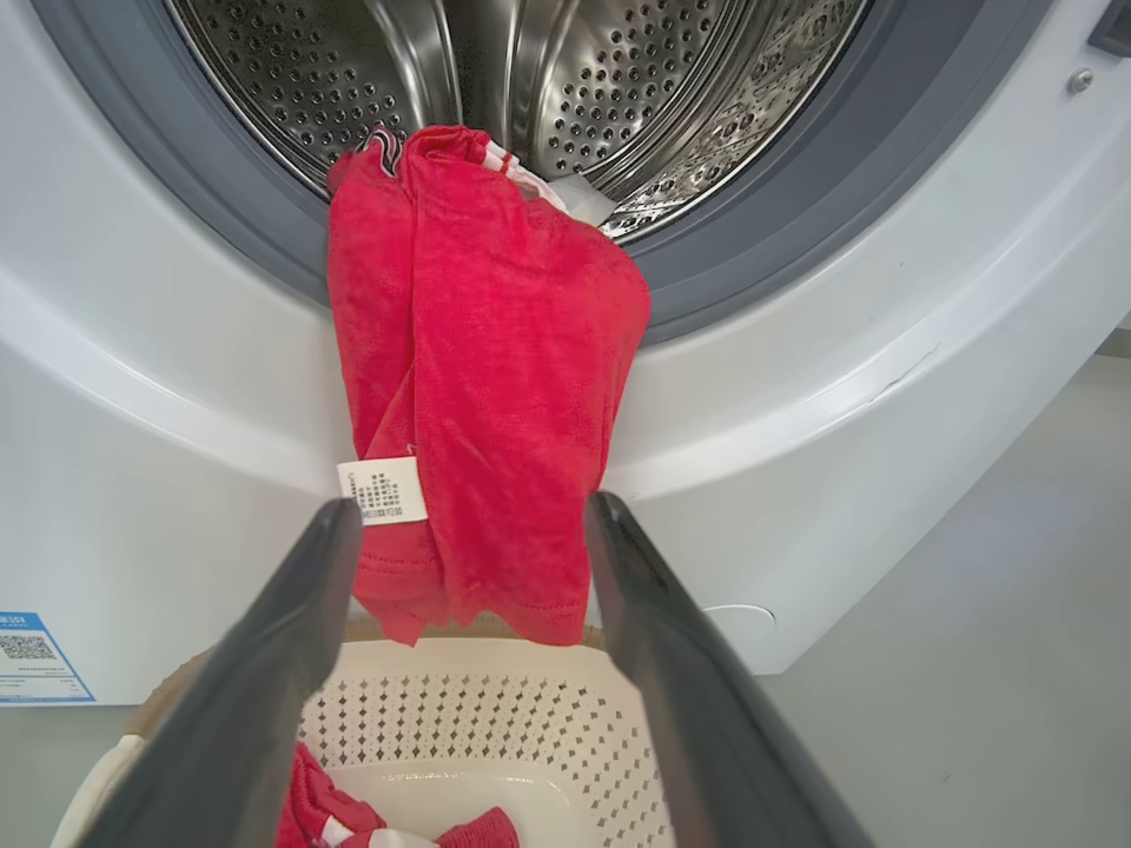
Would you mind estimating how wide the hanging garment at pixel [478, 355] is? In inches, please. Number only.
3.9
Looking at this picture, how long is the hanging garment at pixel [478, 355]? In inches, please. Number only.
8.1
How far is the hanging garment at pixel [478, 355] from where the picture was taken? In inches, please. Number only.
7.6
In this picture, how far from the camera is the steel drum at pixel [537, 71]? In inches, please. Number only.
18.9
